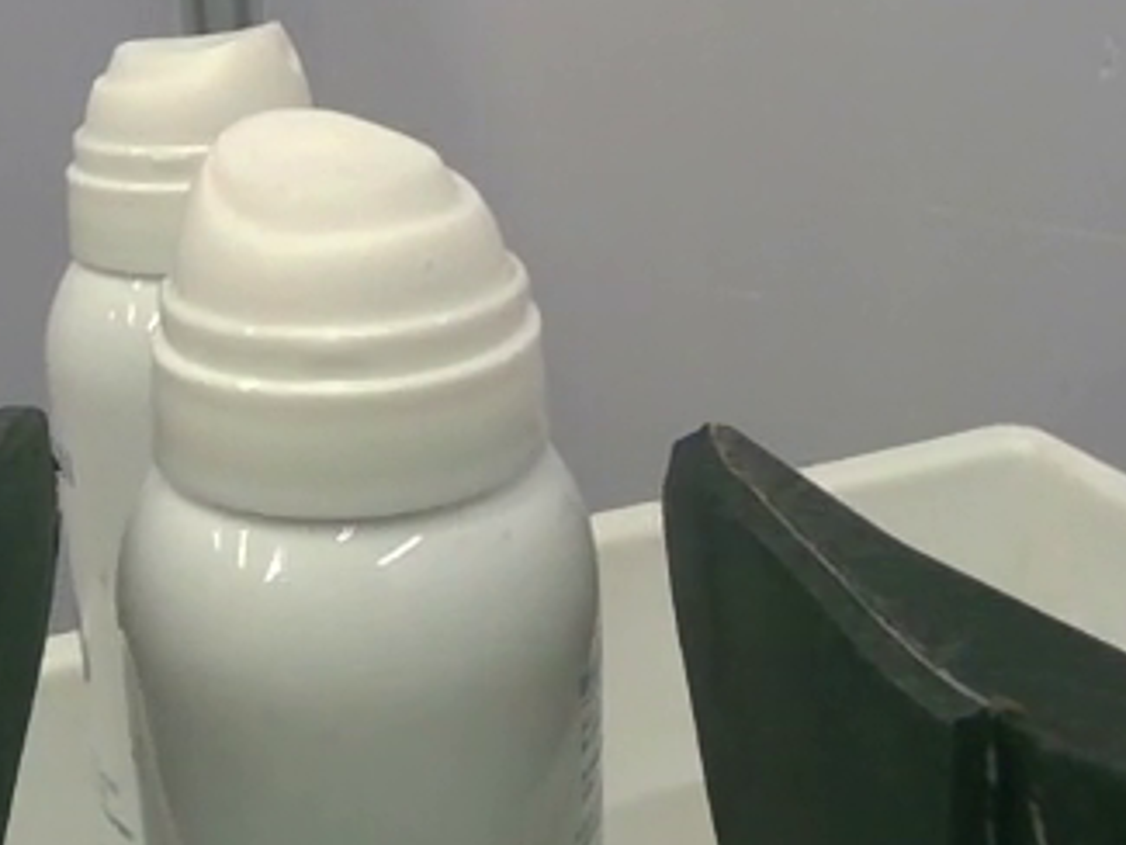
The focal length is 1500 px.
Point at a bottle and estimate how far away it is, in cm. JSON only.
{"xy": [355, 569], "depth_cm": 11.6}
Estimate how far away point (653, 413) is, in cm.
63.8
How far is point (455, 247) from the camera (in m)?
0.117
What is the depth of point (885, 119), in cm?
53.0
